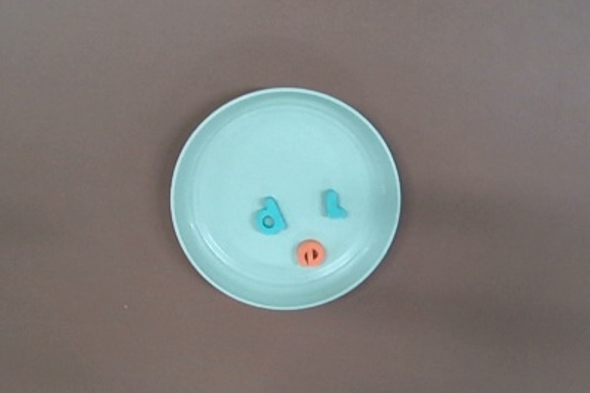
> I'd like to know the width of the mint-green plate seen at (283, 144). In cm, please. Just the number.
19.7
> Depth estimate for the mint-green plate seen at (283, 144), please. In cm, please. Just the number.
49.8
